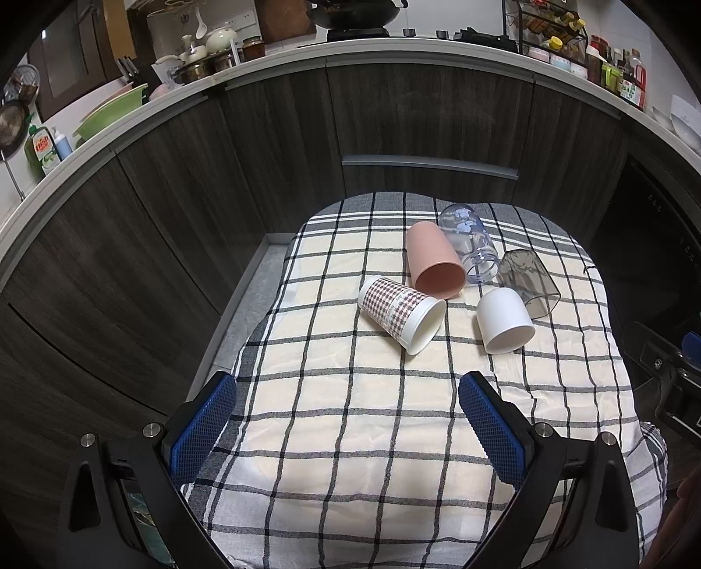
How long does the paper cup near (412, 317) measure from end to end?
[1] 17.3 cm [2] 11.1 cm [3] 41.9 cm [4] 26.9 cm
[2] 11.1 cm
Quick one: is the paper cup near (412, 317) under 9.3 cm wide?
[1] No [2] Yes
[2] Yes
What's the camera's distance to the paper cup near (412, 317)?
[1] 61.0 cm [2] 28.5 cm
[2] 28.5 cm
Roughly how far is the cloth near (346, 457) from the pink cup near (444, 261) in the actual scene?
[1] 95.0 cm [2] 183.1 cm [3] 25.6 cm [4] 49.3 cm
[3] 25.6 cm
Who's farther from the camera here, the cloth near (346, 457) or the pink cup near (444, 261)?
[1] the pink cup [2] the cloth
[1] the pink cup
